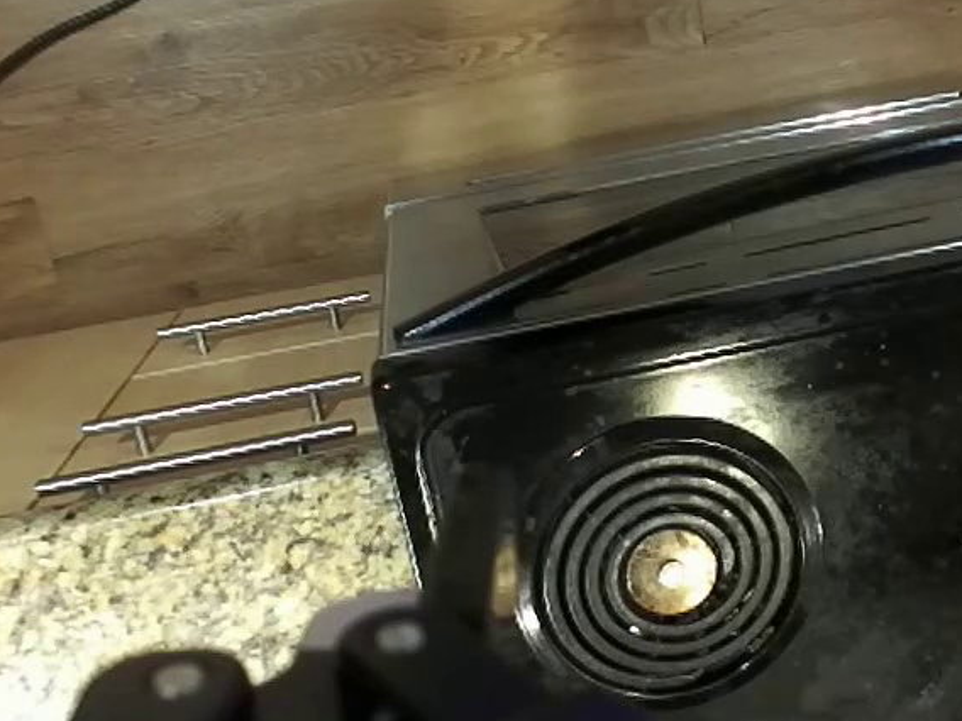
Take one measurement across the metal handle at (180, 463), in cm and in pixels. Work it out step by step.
Actual size ≈ 19.2 cm
Endpoints: (36, 492), (354, 430)
Apparent size = √((354 − 36)² + (492 − 430)²) = 324 px
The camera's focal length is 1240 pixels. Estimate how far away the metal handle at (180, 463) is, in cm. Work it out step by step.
Depth = focal length × actual size ÷ apparent size = 1240 × 19.2 ÷ 324 = 73.5 cm
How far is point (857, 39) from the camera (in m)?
1.557
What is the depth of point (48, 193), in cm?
142.4
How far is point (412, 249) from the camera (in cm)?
103.3
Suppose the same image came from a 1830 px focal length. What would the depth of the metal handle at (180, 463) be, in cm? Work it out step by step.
Depth = focal length × actual size ÷ apparent size = 1830 × 19.2 ÷ 324 = 108.4 cm
